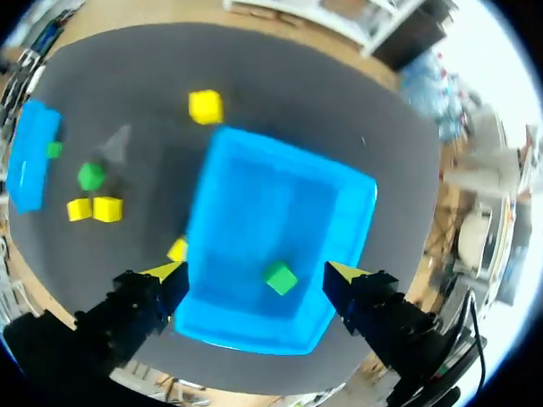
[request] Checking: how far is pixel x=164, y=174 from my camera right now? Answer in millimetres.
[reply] 217
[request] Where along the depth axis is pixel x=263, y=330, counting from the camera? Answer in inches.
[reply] 8.3
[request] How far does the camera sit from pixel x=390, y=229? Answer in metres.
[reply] 0.269
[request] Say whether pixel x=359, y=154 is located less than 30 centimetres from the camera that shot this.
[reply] Yes.
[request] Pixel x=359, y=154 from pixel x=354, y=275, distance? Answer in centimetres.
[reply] 21.9
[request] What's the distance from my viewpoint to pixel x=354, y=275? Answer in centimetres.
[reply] 8.2
